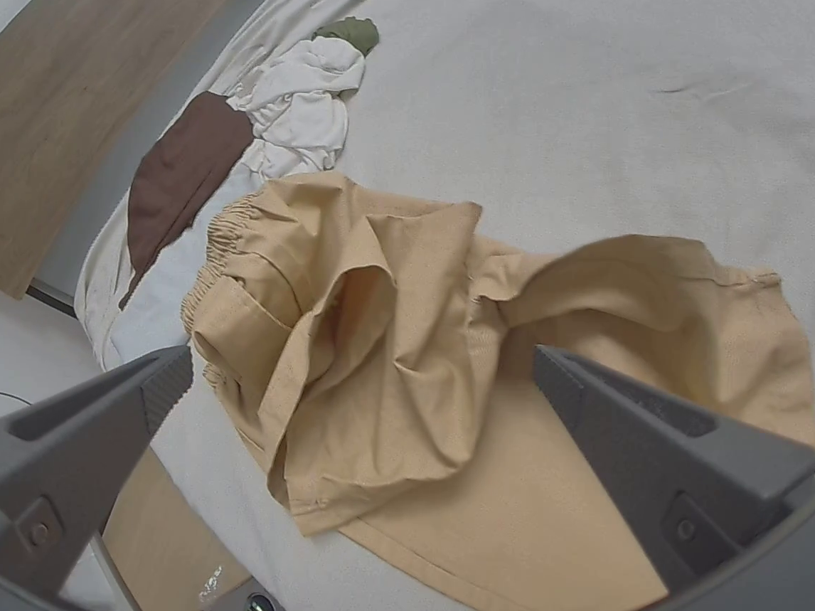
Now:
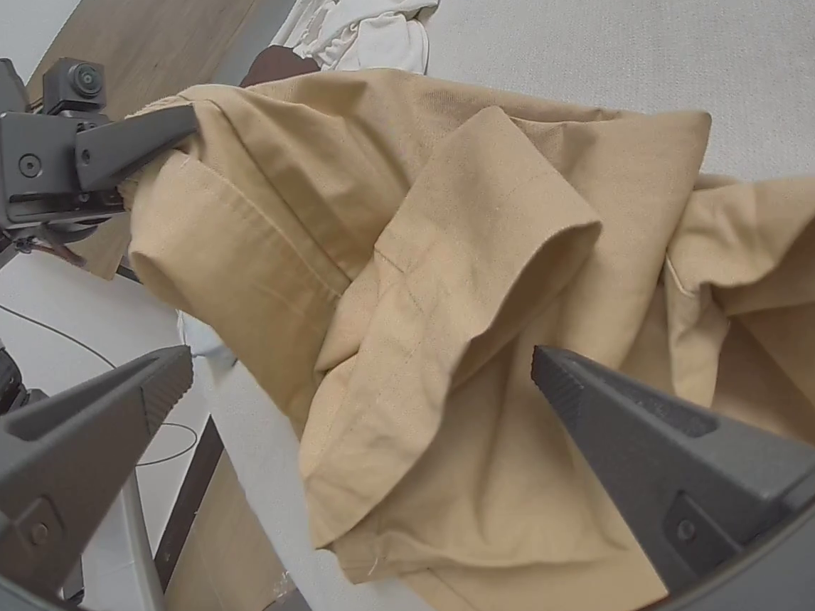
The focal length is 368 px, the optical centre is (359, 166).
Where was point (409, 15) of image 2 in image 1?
[334, 94]
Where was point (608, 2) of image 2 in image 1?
[482, 117]
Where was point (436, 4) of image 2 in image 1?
[357, 88]
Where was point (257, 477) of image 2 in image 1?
[196, 474]
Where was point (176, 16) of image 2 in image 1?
[110, 42]
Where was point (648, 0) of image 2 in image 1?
[509, 120]
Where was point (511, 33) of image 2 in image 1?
[412, 127]
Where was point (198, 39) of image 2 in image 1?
[129, 68]
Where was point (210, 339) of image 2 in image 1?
hidden
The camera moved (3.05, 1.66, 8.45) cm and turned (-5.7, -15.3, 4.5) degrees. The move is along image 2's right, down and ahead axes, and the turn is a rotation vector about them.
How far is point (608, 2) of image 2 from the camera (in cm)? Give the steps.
In image 1: (482, 117)
Lens distortion: too large to triangulate
Estimated depth: about 19.7 cm
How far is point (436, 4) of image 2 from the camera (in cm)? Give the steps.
In image 1: (357, 88)
Lens distortion: too large to triangulate
Estimated depth: about 36.5 cm
